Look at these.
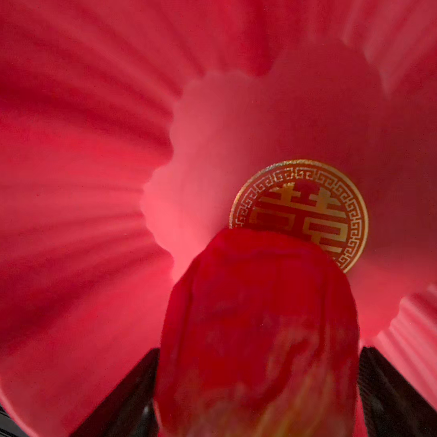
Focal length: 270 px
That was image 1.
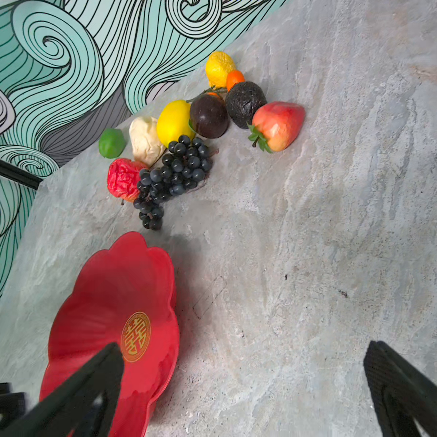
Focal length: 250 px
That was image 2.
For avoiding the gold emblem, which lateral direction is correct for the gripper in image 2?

right

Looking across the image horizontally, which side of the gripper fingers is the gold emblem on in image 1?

right

